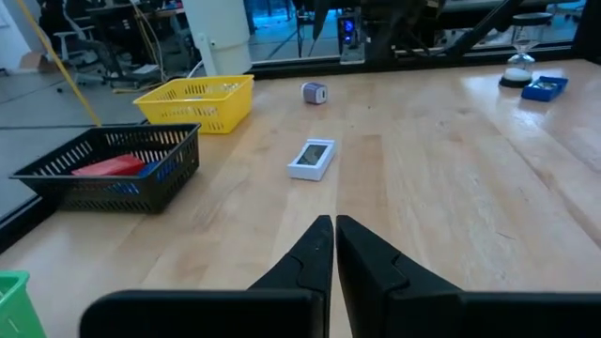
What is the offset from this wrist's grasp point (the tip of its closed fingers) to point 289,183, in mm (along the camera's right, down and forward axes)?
(-24, -8, 212)

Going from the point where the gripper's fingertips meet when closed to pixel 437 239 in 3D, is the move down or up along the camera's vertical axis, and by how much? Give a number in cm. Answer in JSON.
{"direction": "down", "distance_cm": 3.3}

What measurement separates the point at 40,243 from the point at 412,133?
0.413 meters

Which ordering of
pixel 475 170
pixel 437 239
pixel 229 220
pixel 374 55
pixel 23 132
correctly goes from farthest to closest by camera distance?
pixel 23 132 > pixel 374 55 > pixel 475 170 > pixel 229 220 > pixel 437 239

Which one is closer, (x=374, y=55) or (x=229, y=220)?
(x=229, y=220)

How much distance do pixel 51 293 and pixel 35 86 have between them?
520.5 cm

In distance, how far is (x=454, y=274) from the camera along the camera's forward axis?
20.8 cm

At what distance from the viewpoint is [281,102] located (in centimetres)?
53.1

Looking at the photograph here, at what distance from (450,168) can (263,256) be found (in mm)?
209

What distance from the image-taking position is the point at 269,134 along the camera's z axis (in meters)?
0.426

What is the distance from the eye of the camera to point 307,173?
0.318 m

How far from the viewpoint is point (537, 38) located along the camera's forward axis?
1.474ft

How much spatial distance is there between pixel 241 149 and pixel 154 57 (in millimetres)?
3710

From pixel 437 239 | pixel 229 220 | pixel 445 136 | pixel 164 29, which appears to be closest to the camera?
pixel 437 239

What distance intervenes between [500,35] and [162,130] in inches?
26.98

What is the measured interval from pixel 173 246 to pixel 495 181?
0.299 m

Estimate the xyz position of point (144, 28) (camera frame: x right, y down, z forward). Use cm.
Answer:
(-176.4, -160.4, 335.0)

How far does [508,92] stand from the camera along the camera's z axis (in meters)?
0.462

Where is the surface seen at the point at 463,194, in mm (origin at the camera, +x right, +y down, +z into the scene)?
(146, 20, 275)

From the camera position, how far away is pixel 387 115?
0.437 metres

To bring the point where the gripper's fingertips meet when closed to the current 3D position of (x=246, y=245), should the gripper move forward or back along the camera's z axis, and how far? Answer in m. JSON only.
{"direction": "forward", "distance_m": 0.142}

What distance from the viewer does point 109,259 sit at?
25.4 centimetres

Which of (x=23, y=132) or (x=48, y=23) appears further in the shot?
(x=48, y=23)

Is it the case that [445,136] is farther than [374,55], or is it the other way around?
[374,55]

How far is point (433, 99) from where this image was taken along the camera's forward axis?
46.9 cm

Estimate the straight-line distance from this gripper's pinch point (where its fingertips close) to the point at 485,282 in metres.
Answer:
0.153

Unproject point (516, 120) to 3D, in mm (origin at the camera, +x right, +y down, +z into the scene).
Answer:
(271, -67, 383)
